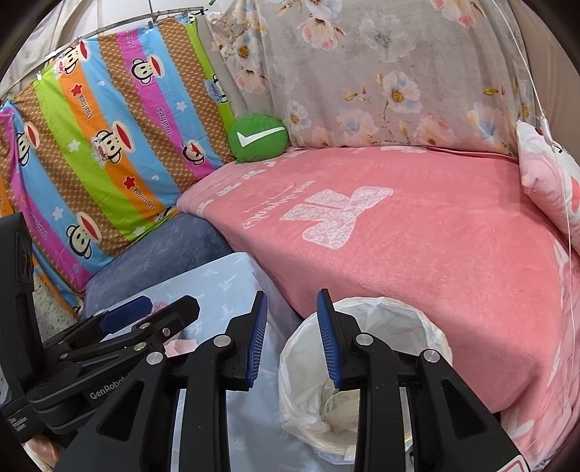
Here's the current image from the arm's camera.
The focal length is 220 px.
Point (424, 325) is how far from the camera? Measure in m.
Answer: approx. 0.276m
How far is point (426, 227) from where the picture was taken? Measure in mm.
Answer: approx. 399mm
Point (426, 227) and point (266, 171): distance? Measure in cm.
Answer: approx. 77.4cm
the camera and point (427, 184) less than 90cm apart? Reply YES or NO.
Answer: YES
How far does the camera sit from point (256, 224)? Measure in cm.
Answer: approx. 60.3cm
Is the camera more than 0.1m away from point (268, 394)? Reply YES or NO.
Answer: YES
